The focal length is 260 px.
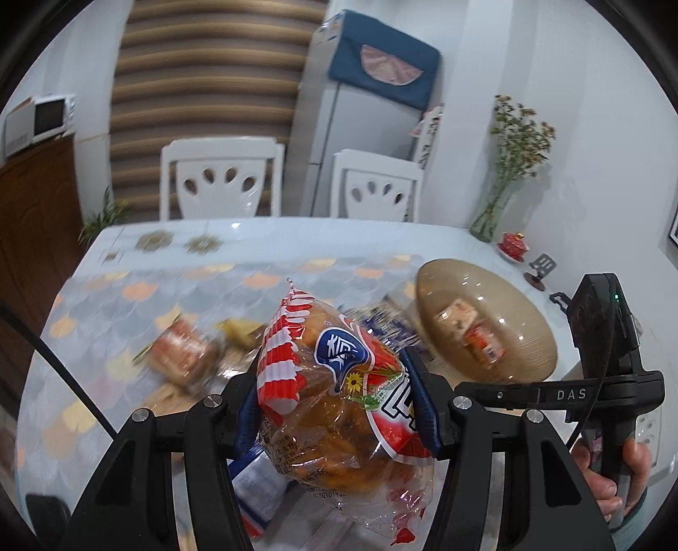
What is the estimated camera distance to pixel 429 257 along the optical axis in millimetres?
610

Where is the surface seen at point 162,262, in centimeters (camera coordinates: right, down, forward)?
(-30.9, -4.0, 38.7)

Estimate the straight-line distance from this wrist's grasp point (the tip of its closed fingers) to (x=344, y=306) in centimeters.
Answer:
25.0

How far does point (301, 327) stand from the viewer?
103mm

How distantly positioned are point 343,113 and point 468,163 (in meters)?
0.59

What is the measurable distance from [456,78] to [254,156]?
0.81 metres

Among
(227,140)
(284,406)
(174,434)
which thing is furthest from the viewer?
(227,140)

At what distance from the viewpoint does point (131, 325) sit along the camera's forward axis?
10.07 inches

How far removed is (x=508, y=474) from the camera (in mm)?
53

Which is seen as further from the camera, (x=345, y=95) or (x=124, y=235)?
(x=345, y=95)

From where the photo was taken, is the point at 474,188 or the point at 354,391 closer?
the point at 354,391

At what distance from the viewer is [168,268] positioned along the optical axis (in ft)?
1.23

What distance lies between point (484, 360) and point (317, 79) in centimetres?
129.7

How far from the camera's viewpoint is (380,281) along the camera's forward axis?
17.71 inches

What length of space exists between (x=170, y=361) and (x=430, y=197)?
1.00 meters

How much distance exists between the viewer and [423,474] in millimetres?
83

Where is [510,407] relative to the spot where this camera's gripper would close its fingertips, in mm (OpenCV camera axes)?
(122, 52, 8)

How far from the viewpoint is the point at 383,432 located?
0.08m

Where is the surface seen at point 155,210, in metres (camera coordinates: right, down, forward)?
(-1.251, -0.507, 1.423)

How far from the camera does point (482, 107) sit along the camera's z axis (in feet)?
2.08

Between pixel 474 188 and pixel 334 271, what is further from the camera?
pixel 474 188

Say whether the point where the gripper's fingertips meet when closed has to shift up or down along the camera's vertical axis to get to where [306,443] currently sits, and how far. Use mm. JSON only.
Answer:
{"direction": "down", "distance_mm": 26}

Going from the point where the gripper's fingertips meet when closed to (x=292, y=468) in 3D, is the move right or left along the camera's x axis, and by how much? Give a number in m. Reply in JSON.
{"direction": "left", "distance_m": 0.017}

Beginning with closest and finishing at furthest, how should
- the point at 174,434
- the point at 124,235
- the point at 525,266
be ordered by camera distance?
1. the point at 174,434
2. the point at 124,235
3. the point at 525,266

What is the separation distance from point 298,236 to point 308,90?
1069 millimetres

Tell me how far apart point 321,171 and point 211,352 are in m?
1.08

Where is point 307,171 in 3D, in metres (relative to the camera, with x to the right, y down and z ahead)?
(-0.135, -0.524, 1.124)
